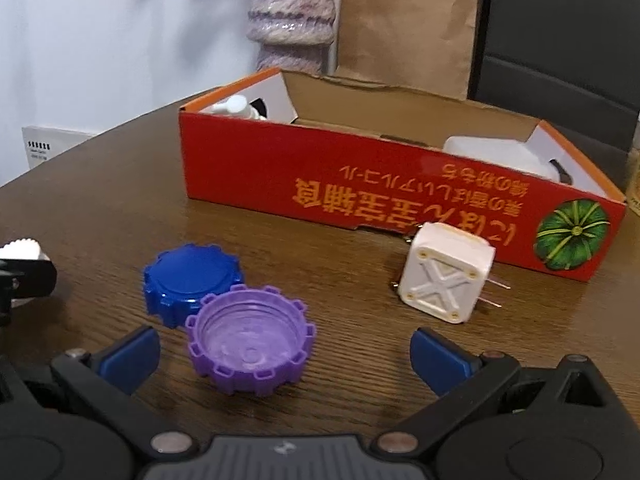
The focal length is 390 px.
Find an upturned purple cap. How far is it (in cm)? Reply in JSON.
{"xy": [251, 339], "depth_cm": 15.4}
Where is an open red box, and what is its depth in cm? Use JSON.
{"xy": [389, 196], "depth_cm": 23.9}
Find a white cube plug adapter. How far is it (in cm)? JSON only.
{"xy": [443, 279], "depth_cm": 18.4}
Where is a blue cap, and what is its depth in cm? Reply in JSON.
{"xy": [192, 279], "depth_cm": 18.6}
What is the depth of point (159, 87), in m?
0.741
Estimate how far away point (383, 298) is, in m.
0.208
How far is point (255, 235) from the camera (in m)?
0.254
